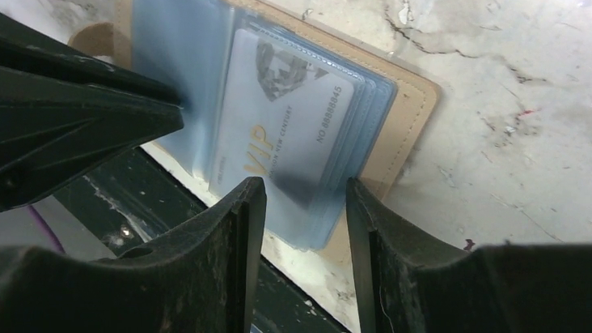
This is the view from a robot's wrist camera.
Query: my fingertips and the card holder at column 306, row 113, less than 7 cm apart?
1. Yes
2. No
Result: 1.
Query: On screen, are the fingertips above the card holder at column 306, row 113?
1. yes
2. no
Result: 2.
